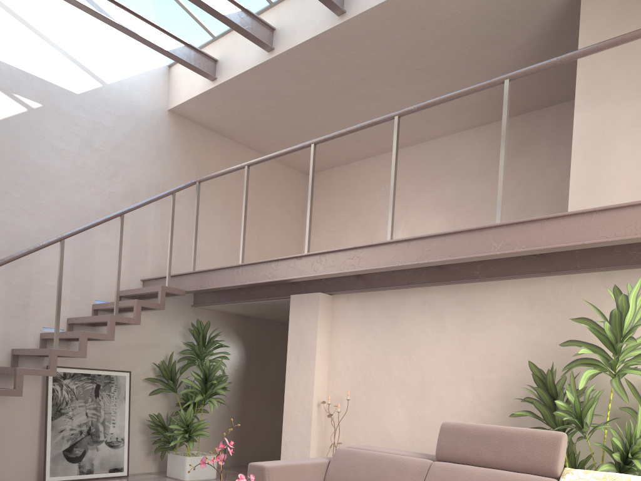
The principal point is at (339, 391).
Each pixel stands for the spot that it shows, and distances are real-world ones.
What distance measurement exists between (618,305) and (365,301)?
254 centimetres

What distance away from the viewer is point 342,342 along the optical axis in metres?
5.43

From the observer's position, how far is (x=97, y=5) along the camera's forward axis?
5.07 metres

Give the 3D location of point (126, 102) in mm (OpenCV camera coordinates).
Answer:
(-2356, -3204, 6276)

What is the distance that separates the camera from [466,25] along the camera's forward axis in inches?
189

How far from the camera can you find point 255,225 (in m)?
7.73

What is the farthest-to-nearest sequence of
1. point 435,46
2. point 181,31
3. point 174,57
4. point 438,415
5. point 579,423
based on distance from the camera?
point 181,31, point 174,57, point 435,46, point 438,415, point 579,423

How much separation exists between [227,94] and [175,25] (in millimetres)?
830

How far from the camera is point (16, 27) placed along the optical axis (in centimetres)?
542

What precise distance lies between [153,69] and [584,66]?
4766mm

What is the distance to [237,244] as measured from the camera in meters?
7.52

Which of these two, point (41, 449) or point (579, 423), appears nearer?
point (579, 423)

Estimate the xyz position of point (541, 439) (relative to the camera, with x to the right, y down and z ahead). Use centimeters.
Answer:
(114, 27, 321)

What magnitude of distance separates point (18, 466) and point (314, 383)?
120 inches

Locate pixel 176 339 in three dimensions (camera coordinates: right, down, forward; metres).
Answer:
(-1.98, -0.64, 6.89)

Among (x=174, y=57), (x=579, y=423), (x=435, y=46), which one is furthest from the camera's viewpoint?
(x=174, y=57)

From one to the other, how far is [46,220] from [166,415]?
7.75 feet

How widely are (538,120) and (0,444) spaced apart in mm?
6450

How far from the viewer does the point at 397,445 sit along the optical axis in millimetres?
4969

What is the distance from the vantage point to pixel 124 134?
6.28 m

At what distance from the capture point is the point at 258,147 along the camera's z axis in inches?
297

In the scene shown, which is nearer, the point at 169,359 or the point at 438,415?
the point at 438,415
